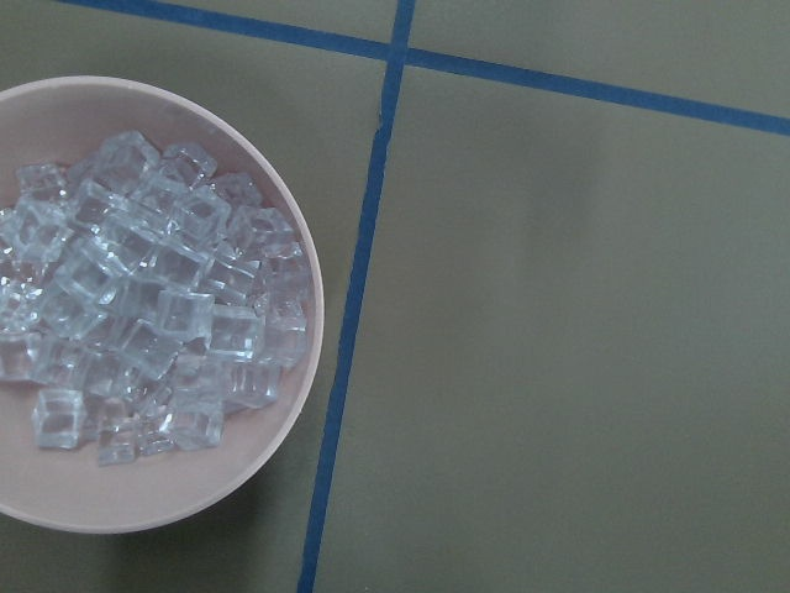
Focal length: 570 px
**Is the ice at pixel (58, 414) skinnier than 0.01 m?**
no

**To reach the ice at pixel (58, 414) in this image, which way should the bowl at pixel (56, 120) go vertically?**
down

